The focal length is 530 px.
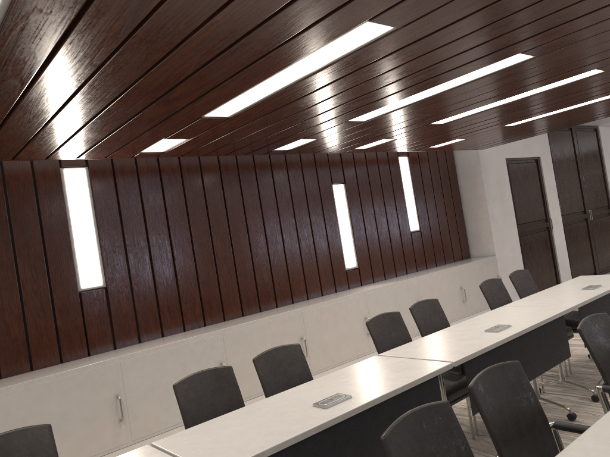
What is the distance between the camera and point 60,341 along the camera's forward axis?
4.29m

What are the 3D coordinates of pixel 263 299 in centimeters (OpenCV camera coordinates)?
(-44, 74, 559)

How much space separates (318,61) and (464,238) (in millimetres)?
5902

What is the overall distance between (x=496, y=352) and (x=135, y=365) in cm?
275

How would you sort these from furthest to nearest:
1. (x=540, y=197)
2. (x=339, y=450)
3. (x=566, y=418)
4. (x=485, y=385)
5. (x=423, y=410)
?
(x=540, y=197)
(x=566, y=418)
(x=339, y=450)
(x=485, y=385)
(x=423, y=410)

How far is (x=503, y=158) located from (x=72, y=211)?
6.38 metres

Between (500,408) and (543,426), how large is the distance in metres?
0.25

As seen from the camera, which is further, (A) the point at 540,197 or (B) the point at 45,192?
(A) the point at 540,197

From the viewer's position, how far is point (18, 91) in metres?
2.44

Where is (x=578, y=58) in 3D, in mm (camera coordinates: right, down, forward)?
(1778, -1110, 3431)

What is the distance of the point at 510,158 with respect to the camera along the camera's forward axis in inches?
332

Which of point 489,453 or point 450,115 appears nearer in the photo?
point 489,453

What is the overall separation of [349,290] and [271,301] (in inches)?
43.6

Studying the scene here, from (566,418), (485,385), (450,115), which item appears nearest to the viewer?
(485,385)

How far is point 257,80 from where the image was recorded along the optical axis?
9.26 ft

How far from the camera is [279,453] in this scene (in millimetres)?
2154

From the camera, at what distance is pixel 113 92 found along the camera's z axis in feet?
8.72

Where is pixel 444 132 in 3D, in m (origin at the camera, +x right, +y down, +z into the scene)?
(1.47, -1.02, 5.57)

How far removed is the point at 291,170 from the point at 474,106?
2273 mm

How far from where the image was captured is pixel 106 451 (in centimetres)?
402

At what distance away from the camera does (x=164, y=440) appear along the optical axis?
240 cm

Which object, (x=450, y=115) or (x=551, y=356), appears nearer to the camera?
(x=551, y=356)

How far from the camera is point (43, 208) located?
4.33m
